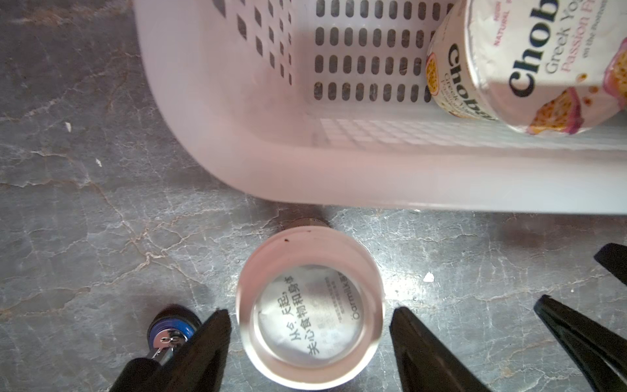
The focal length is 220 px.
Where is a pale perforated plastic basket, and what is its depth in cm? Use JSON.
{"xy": [325, 101], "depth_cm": 15.2}
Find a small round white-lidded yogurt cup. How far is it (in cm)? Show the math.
Pixel: (310, 300)
Edges: (236, 307), (384, 307)
Span in pixels = 384 - 236 = 148 px
True span ~ 6.4 cm
Distance = focal length * true span / span in pixels = 220 * 6.4 / 148 = 9.5 cm
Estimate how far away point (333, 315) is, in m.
0.10
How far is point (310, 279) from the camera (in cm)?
9.7
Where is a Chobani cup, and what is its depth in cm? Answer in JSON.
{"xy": [527, 61], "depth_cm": 10.0}
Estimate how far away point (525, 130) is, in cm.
10.1
